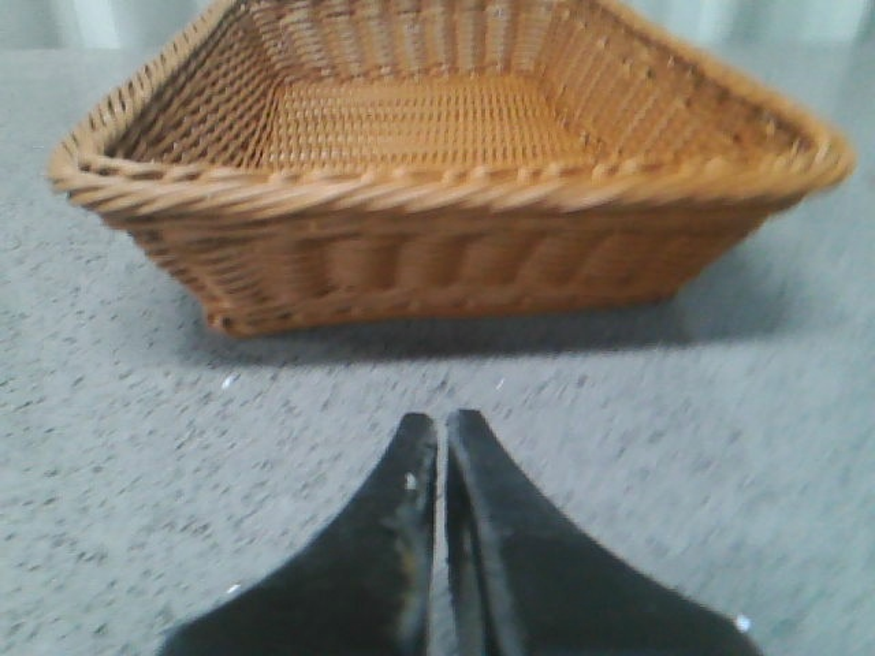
the brown wicker basket at x=453, y=245 distance along gripper axis = 9.8 cm.
gripper-frame up/down to the brown wicker basket at x=453, y=245 = Up by 1.6 cm.
the brown wicker basket at x=453, y=245 offset left or right = Right by 0.6 cm.
